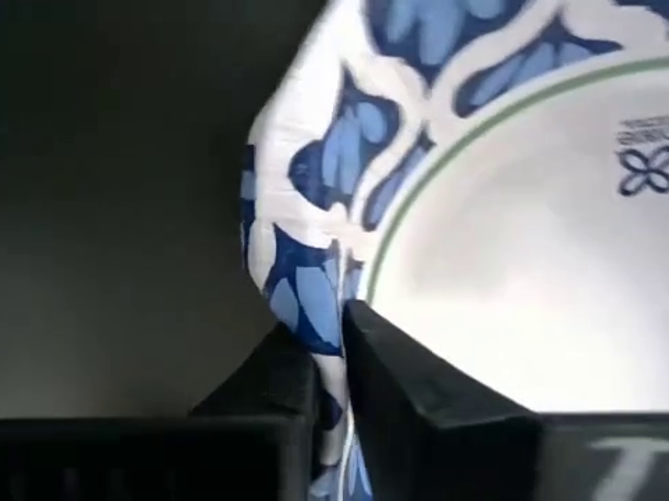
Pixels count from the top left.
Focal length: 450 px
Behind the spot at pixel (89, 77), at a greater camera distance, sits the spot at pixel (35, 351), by 1.4 inches.
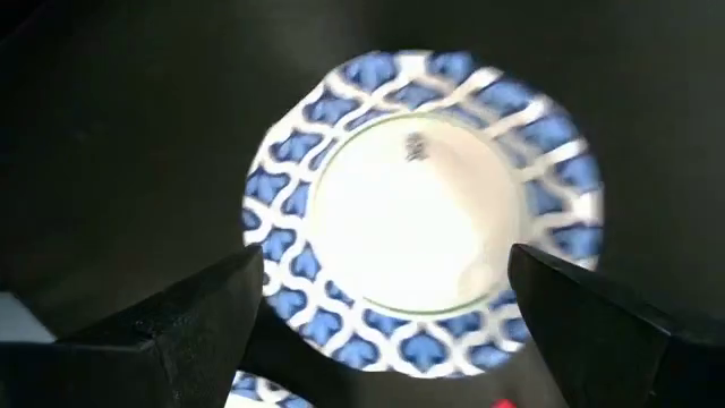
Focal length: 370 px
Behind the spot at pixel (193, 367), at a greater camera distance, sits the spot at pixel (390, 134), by 5.9 inches.
